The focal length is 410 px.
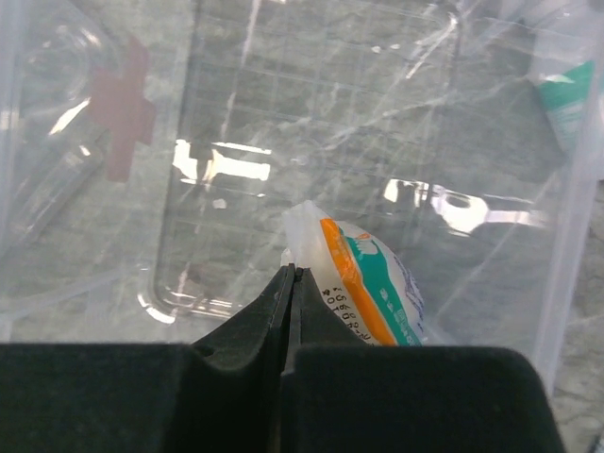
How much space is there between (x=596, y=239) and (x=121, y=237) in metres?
0.273

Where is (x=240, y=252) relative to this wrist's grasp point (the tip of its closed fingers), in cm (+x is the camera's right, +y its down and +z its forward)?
(-3.2, -0.3, 8.4)

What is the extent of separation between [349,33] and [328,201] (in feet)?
0.305

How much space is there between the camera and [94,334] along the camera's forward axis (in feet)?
0.780

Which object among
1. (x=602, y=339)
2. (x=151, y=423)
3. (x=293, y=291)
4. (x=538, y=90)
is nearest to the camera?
(x=151, y=423)

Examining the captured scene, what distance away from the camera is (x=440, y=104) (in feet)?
0.741

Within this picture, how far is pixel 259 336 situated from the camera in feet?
0.274

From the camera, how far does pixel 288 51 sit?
8.83 inches

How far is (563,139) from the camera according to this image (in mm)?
207

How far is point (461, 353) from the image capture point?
0.033 m

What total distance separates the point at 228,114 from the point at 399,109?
9.5 centimetres

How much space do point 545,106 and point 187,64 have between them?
0.634 feet

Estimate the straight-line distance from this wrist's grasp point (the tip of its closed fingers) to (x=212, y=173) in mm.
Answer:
105

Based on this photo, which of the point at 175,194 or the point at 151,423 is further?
the point at 175,194

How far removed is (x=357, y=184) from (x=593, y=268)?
147 millimetres

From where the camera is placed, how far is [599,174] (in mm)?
196

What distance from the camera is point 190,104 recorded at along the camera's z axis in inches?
8.94

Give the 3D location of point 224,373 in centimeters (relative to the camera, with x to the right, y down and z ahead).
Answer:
(-0.8, 1.5, 4.1)

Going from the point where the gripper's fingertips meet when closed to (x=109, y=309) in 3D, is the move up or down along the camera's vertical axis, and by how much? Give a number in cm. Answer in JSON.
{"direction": "down", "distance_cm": 2.9}

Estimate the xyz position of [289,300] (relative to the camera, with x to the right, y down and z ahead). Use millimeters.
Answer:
(-3, 20, 109)

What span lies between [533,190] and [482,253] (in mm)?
46

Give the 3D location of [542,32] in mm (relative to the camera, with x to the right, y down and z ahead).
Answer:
(119, -96, 198)

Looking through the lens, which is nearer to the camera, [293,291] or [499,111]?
[293,291]

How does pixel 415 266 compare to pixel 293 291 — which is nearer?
pixel 293 291

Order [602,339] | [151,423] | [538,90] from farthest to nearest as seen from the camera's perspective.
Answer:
[602,339] → [538,90] → [151,423]

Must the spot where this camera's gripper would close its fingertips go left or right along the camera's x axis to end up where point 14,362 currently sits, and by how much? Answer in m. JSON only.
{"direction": "left", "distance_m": 0.020}

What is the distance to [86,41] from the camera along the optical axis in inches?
8.84
